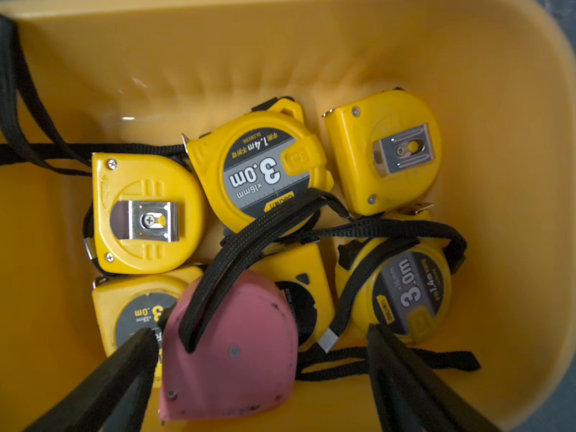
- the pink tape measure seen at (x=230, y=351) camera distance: 103 mm
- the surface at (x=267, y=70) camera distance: 118 mm
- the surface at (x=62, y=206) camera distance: 118 mm
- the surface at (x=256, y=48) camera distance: 102 mm
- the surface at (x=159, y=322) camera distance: 105 mm
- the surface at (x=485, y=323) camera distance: 132 mm
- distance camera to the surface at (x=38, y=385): 97 mm
